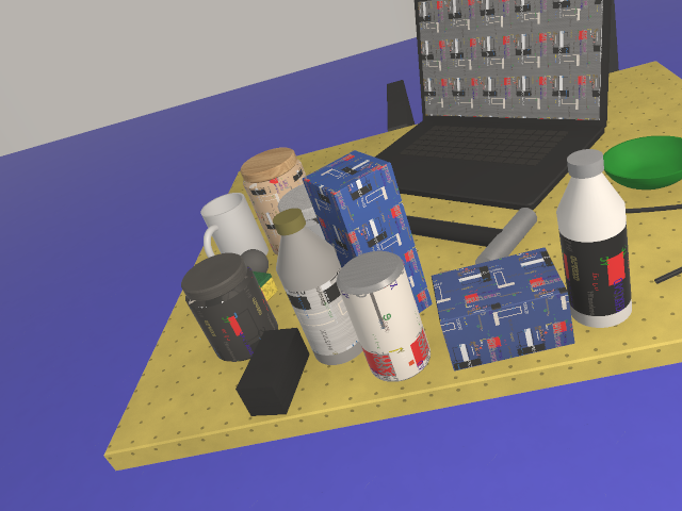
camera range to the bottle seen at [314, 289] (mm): 603
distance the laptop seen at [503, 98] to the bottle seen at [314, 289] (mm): 586
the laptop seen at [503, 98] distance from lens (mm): 1005
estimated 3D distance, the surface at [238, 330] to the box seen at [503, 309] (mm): 301
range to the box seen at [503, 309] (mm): 548
